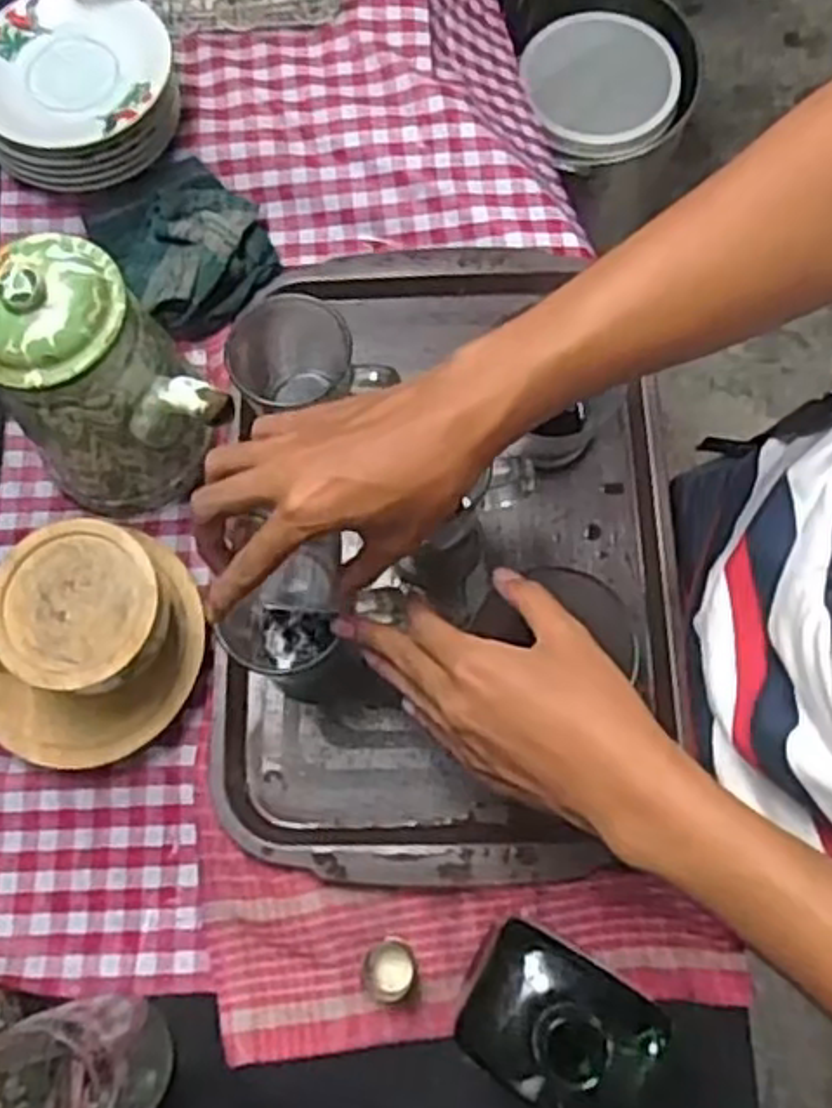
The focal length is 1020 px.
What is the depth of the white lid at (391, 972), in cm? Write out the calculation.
Edge pixels: (390, 938), (390, 1007)
Physical size ~ 4.2 cm
Size in pixels = 1007 - 938 = 69 px
Distance from the camera = focal length * physical size / size in pixels = 1020 * 4.2 / 69 = 62.1 cm
